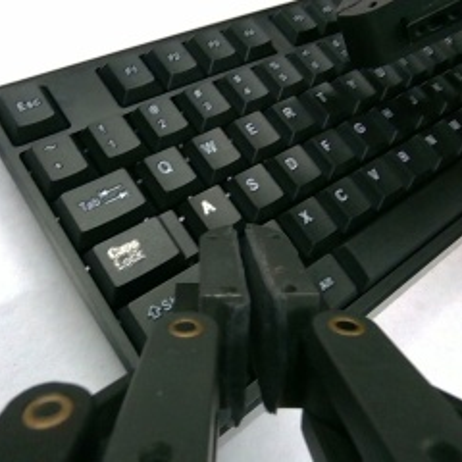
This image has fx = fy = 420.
- farthest of the keyboard @ [224, 126] and the key @ [135, 258]: keyboard
